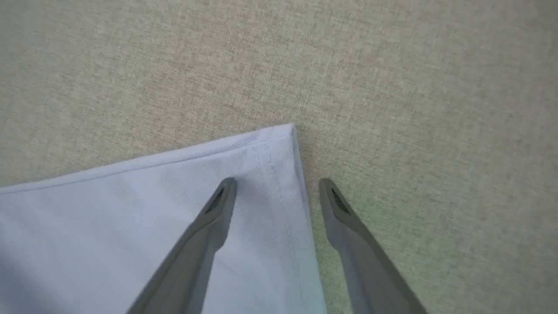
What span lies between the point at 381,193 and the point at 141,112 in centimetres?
14.0

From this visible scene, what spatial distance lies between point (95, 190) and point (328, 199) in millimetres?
129

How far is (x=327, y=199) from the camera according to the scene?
0.091 meters

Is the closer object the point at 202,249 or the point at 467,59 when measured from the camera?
the point at 202,249

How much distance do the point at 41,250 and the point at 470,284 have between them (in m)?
0.246

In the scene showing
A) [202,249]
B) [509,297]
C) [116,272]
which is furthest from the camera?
[116,272]

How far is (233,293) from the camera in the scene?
113mm

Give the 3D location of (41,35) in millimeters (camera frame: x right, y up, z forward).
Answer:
(-164, 84, 138)

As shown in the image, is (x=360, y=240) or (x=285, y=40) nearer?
(x=360, y=240)

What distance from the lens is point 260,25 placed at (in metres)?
0.118

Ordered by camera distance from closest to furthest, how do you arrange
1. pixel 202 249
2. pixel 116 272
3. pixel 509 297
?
pixel 202 249, pixel 509 297, pixel 116 272

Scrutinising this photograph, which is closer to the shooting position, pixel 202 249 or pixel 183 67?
pixel 202 249

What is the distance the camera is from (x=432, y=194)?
10.3 cm

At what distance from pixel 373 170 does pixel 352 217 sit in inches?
1.38

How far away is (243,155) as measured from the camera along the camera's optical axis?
0.355ft

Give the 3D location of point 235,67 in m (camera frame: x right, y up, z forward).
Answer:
(-0.023, 0.049, 0.118)

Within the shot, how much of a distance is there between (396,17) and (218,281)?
16.8 cm

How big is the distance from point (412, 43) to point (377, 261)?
107mm

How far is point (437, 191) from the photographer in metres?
0.103

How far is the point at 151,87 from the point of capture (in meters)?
0.124

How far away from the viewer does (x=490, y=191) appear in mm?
101

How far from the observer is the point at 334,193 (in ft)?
0.307

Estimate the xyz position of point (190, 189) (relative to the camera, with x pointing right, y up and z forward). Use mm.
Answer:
(-46, -18, 113)
